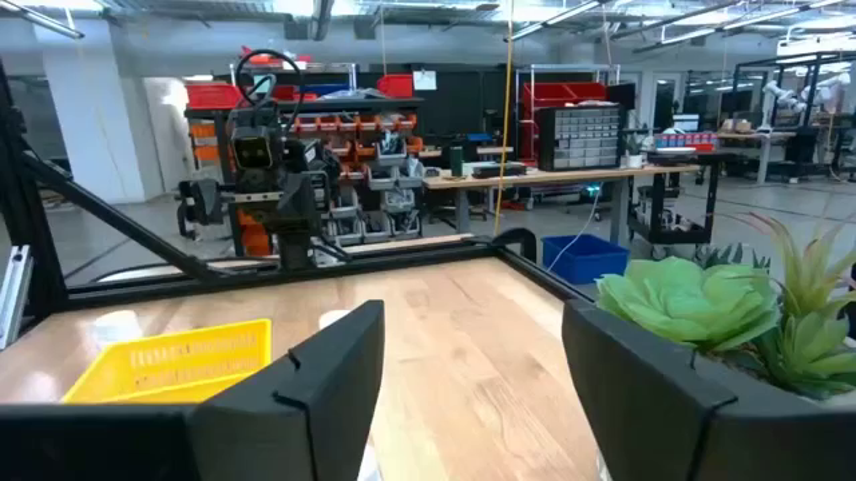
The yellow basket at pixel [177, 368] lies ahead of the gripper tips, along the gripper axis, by 268 millimeters.
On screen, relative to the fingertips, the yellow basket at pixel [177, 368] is lower.
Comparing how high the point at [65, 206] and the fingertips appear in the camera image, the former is higher.
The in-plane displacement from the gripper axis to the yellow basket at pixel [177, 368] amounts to 268 millimeters to the left and 217 millimeters down.
